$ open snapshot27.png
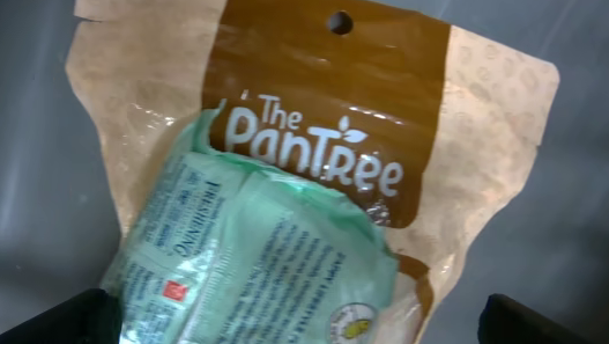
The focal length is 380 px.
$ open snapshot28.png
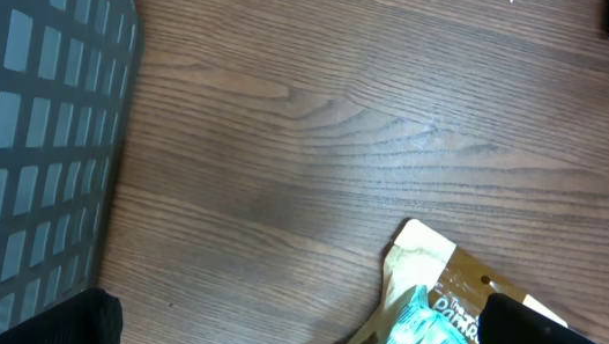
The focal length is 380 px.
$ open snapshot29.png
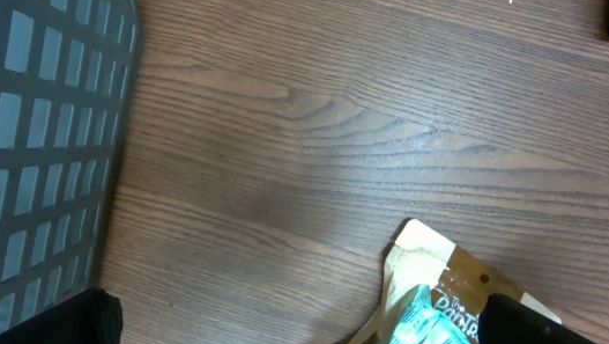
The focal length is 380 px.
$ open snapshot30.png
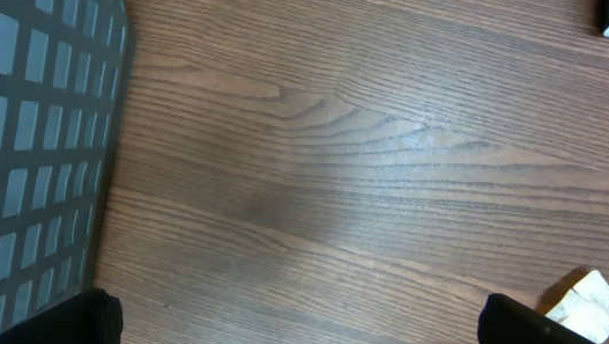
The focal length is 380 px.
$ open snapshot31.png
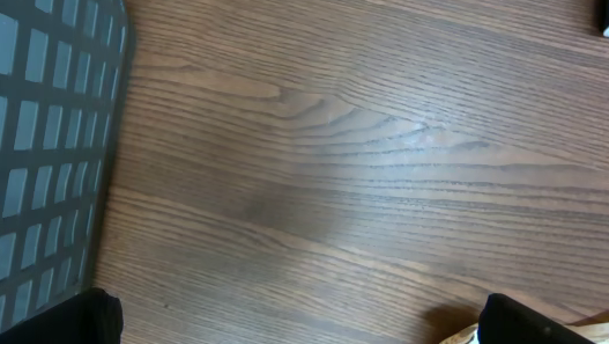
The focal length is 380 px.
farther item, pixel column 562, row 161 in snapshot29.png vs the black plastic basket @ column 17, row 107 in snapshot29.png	Pixel column 562, row 161 in snapshot29.png.
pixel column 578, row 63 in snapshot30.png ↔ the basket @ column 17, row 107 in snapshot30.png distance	0.408 meters.
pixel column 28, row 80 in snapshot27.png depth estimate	0.119 meters.
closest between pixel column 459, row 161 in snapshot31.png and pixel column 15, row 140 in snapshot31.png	Pixel column 15, row 140 in snapshot31.png.
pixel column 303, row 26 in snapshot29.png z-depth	0.323 meters.
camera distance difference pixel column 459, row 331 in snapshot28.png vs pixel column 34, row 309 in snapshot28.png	0.060 meters.
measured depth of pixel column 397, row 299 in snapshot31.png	0.338 meters.
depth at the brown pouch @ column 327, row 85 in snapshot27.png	0.111 meters.
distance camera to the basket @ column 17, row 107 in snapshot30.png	0.188 meters.
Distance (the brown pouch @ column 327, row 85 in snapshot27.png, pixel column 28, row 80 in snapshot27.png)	0.097 meters.
